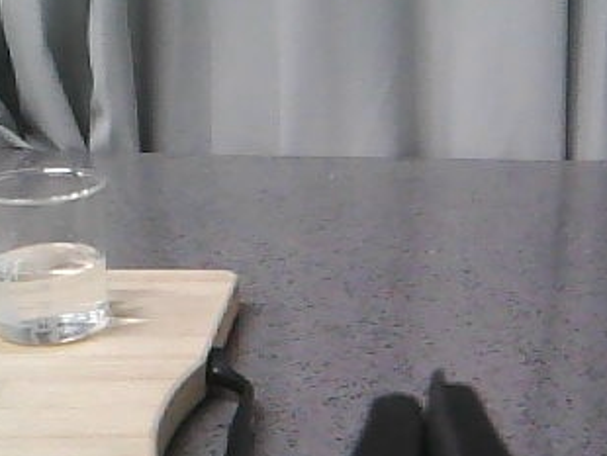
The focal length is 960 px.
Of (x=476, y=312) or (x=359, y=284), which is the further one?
(x=359, y=284)

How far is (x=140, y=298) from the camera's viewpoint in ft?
1.452

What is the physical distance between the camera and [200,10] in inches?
31.34

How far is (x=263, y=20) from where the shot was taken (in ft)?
2.543

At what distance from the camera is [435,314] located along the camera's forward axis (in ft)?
1.525

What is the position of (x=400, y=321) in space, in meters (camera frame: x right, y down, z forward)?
(0.046, 0.045, 0.455)

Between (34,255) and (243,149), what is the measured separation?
43.6cm

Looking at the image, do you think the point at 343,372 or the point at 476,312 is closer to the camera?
the point at 343,372

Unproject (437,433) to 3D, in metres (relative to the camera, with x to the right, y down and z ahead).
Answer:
(0.014, 0.022, 0.100)

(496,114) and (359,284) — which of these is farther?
(496,114)

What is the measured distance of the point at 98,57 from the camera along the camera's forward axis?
774 mm

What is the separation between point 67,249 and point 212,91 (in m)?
0.438

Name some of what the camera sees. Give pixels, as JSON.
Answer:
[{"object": "beaker", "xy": [44, 253]}]

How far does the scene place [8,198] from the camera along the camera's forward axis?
379mm

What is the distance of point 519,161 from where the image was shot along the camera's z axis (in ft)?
2.508

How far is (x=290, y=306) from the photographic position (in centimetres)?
47.8

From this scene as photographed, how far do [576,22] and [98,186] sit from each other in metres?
0.472

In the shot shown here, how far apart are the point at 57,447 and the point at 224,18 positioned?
1.730ft
